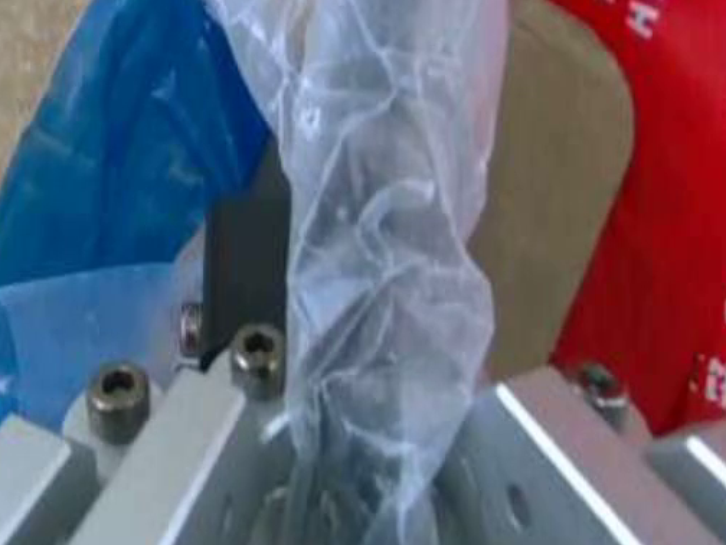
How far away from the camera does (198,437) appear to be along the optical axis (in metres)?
0.08

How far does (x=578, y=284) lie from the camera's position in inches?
5.45

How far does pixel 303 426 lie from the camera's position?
97 mm

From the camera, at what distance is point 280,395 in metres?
0.10

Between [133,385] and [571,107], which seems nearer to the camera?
[133,385]

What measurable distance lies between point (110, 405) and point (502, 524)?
0.170 feet

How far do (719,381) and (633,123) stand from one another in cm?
3.6

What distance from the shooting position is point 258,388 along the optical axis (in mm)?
97

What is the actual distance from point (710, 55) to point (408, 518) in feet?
0.24

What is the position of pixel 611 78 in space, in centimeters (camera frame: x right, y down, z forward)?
(4.1, -2.5, 12.6)

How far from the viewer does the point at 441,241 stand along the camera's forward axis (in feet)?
0.34

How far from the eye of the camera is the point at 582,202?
132 millimetres

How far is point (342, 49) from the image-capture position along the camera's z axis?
0.334ft

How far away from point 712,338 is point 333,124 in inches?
2.95

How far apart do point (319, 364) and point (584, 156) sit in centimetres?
6.0

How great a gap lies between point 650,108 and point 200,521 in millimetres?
91

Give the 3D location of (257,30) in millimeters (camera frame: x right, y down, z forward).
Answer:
(-19, -33, 125)

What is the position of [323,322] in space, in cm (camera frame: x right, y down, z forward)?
(-0.6, 0.5, 9.7)

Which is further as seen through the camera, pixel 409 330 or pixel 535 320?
pixel 535 320

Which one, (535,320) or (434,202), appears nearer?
(434,202)

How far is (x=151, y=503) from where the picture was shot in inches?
2.93
